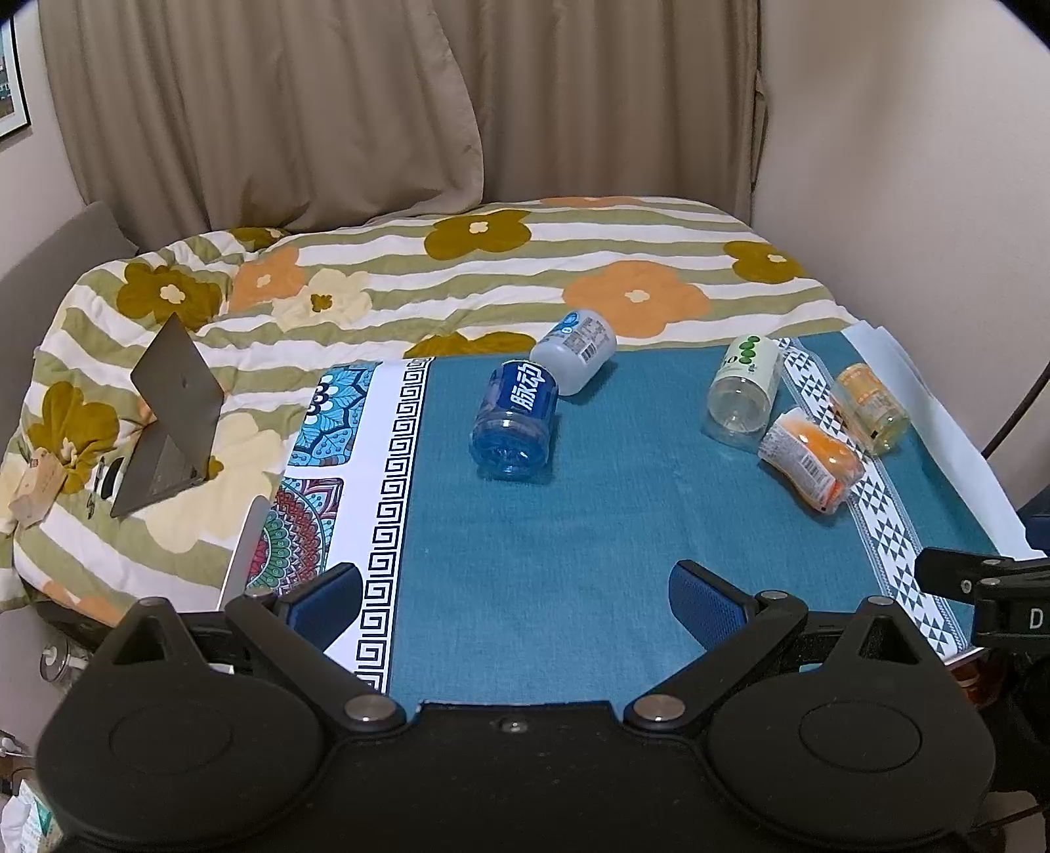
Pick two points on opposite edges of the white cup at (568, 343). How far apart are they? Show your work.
True span ≈ 6.0 cm
Opposite edges: (552, 327), (597, 373)
Span in pixels = √((597 − 552)² + (373 − 327)²) = 64 px
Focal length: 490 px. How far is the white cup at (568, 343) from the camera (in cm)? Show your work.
Distance = focal length × true span ÷ span in pixels = 490 × 6.0 ÷ 64 = 45.9 cm
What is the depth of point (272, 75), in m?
0.973
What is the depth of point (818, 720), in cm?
5.1
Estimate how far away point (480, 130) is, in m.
1.224
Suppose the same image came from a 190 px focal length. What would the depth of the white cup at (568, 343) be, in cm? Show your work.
Distance = focal length × true span ÷ span in pixels = 190 × 6.0 ÷ 64 = 17.8 cm
